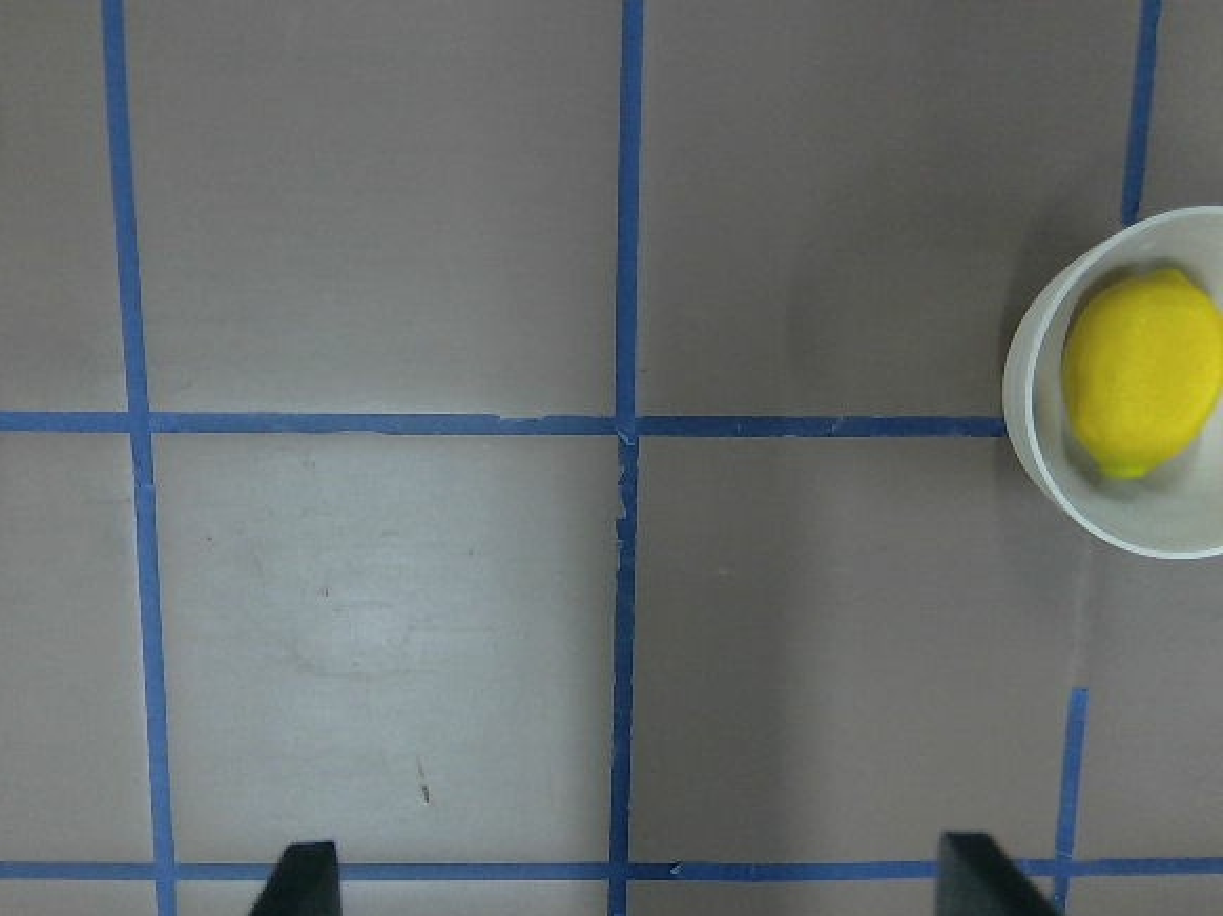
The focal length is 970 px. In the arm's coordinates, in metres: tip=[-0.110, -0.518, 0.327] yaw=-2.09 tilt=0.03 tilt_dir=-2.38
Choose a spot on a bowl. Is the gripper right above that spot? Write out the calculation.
Bowl: pixel (1165, 515)
Spot straight below the gripper: (568, 542)
Error right in the image ≈ 0.282 m
Error up in the image ≈ 0.013 m
Image right, in the arm's axes = (cos(yaw), sin(yaw)) = (cos(-2.09), sin(-2.09)) = (-0.496, -0.868)
Image up, in the arm's axes = (-sin(yaw), cos(yaw)) = (0.868, -0.496)
Move = error right · image right + error up · image up = 0.282 · (-0.496, -0.868) + 0.013 · (0.868, -0.496) = (-0.129, -0.251) m
Target = tip + move = (-0.110, -0.518) + (-0.129, -0.251) = (-0.239, -0.769) m
Distance to move = √((-0.129)² + (-0.251)²) = 0.282 m
Lined up (within 0.02 m)? 0.282 ≥ 0.02, so no
